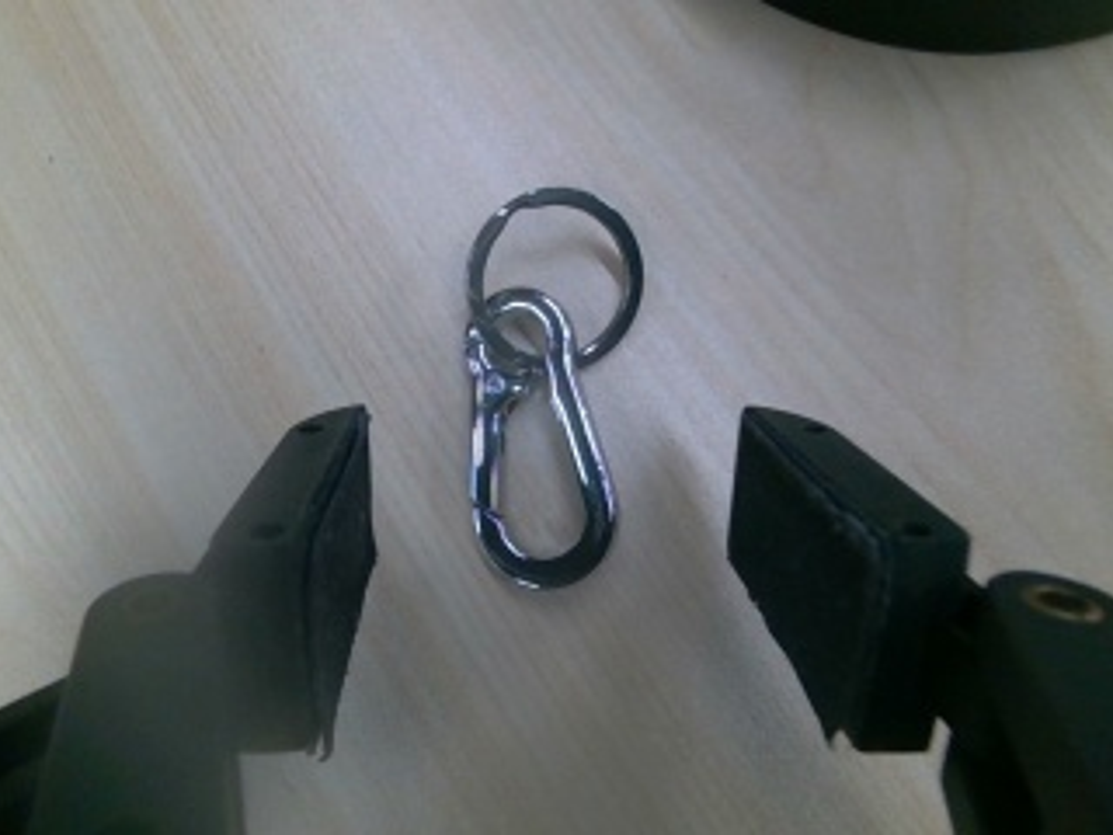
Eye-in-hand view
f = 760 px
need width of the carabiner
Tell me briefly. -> About 0.020 m, judging by the image.
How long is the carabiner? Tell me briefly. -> Somewhere around 0.049 m.
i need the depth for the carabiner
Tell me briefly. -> The carabiner sits about 0.129 m away.
